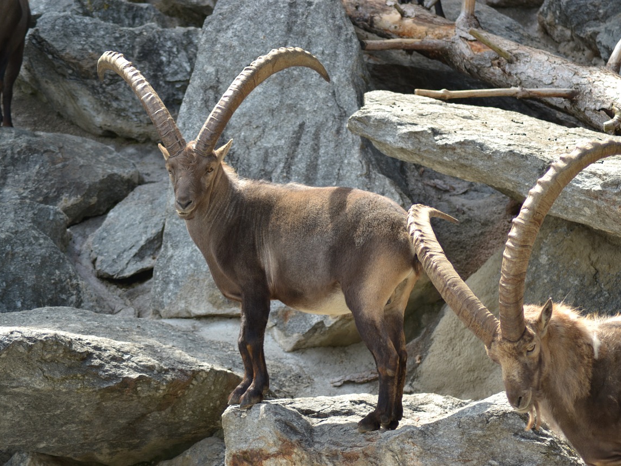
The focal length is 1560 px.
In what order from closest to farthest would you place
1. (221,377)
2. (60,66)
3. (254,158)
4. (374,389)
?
(221,377)
(374,389)
(254,158)
(60,66)

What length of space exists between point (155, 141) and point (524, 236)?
16.9m

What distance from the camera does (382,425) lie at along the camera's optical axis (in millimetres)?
10366

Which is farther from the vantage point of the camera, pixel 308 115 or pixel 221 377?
pixel 308 115

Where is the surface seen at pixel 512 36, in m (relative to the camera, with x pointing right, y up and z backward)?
(2.93, 2.85, -22.64)

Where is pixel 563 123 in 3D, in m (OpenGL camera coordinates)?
(3.17, 1.37, -19.53)

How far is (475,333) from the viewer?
883cm

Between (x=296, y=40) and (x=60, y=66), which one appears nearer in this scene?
(x=296, y=40)

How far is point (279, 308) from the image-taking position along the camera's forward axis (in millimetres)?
16688

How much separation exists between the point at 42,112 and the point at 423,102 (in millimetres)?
11540

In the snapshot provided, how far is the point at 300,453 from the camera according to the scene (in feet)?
34.3

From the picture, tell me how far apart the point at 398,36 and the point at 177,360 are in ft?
31.7

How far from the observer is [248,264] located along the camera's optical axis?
11.5m

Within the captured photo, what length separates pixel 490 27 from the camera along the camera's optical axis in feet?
74.9

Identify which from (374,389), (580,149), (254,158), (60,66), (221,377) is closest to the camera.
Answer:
(580,149)

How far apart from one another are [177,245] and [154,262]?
1602 mm

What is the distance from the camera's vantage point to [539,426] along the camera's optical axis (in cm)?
944

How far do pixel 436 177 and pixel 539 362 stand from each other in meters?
11.5

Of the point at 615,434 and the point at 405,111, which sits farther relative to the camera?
the point at 405,111

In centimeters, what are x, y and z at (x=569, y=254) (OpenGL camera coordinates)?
(235, -20, -1418)

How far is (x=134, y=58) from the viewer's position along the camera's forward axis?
23.8 metres

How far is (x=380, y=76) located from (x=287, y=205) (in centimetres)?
1151

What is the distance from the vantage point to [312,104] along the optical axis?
62.3ft
